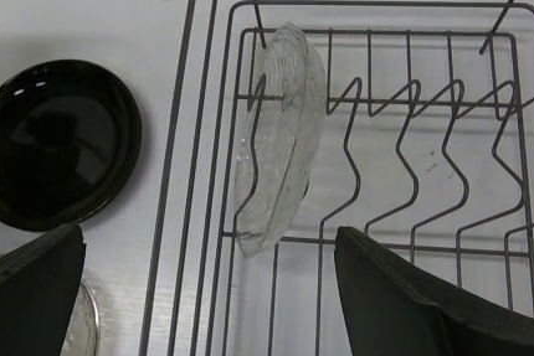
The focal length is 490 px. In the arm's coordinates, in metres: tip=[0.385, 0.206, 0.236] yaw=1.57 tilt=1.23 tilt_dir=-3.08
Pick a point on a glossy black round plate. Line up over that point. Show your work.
Glossy black round plate: pixel (70, 115)
Spot straight below the gripper: (267, 304)
Error right in the picture ≈ -0.163 m
Error up in the picture ≈ 0.156 m
Picture right, in the arm's axes = (cos(yaw), sin(yaw)) = (cos(1.57), sin(1.57)) = (0.001, 1.000)
Picture up, in the arm's axes = (-sin(yaw), cos(yaw)) = (-1.000, 0.001)
Move = error right · picture right + error up · picture up = -0.163 · (0.001, 1.000) + 0.156 · (-1.000, 0.001) = (-0.156, -0.163) m
Target = tip + move = (0.385, 0.206) + (-0.156, -0.163) = (0.229, 0.043) m
Distance to move = √((-0.156)² + (-0.163)²) = 0.226 m
Lined up already (within 0.02 m)? 0.226 ≥ 0.02, so no
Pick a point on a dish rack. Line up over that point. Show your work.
Dish rack: pixel (458, 30)
Spot straight below the gripper: (267, 304)
Error right in the picture ≈ 0.162 m
Error up in the picture ≈ 0.217 m
Picture right, in the arm's axes = (cos(yaw), sin(yaw)) = (cos(1.57), sin(1.57)) = (0.001, 1.000)
Picture up, in the arm's axes = (-sin(yaw), cos(yaw)) = (-1.000, 0.001)
Move = error right · picture right + error up · picture up = 0.162 · (0.001, 1.000) + 0.217 · (-1.000, 0.001) = (-0.217, 0.162) m
Target = tip + move = (0.385, 0.206) + (-0.217, 0.162) = (0.168, 0.368) m
Distance to move = √((-0.217)² + 0.162²) = 0.271 m
Lined up already (within 0.02 m)? 0.271 ≥ 0.02, so no
